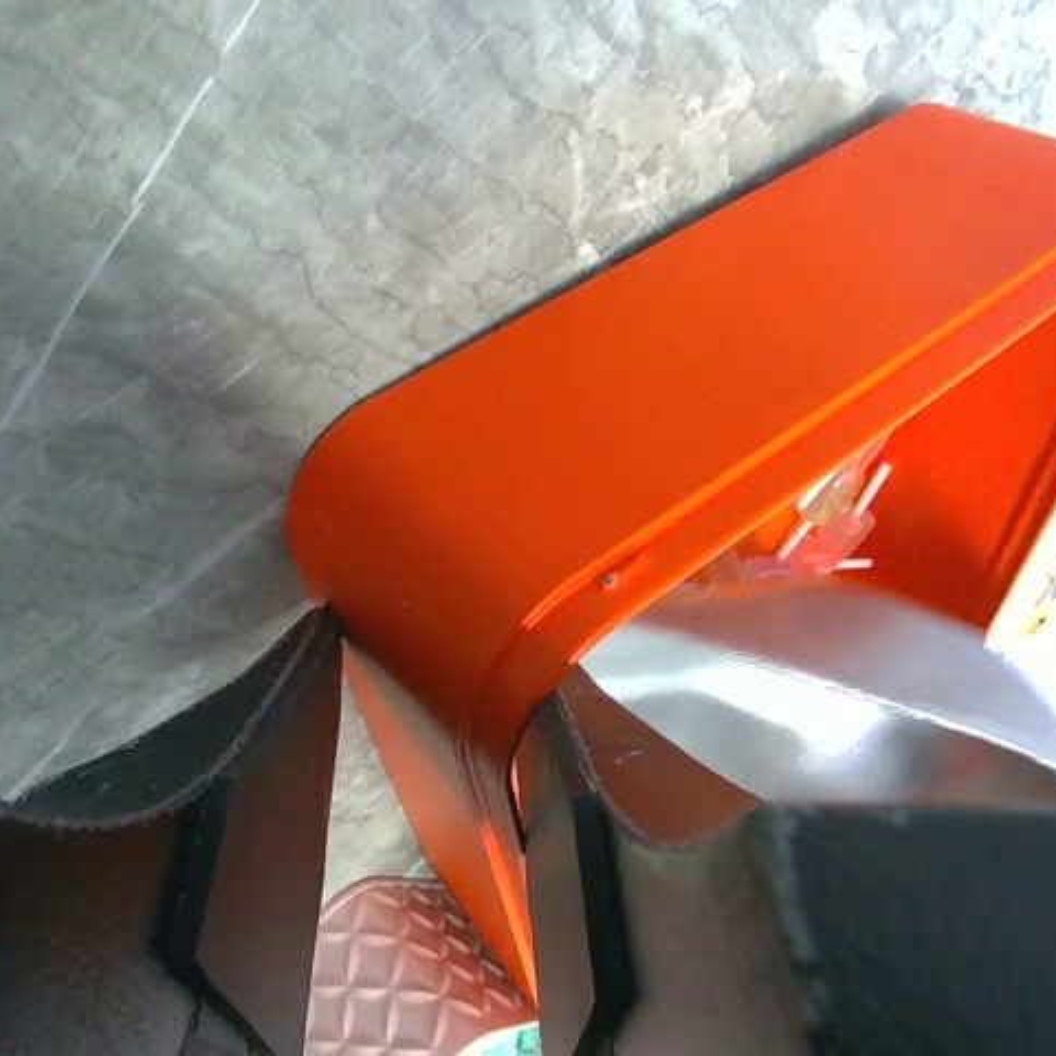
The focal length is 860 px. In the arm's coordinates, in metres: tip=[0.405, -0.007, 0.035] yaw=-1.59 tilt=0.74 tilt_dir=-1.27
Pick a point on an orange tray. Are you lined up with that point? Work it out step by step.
Orange tray: pixel (949, 284)
Going straight down, the gripper lands at: (358, 567)
Offset right in the picture ≈ 0.092 m
Offset up in the picture ≈ 0.049 m
Picture right, in the arm's axes = (cos(yaw), sin(yaw)) = (cos(-1.59), sin(-1.59)) = (-0.019, -1.000)
Picture up, in the arm's axes = (-sin(yaw), cos(yaw)) = (1.000, -0.019)
Move = offset right × picture right + offset up × picture up = 0.092 × (-0.019, -1.000) + 0.049 × (1.000, -0.019) = (0.047, -0.093) m
New position = tip + move = (0.405, -0.007) + (0.047, -0.093) = (0.452, -0.100) m
Length of the move = √(0.047² + (-0.093)²) = 0.104 m
Lined up (within 0.02 m)? 0.104 ≥ 0.02, so no
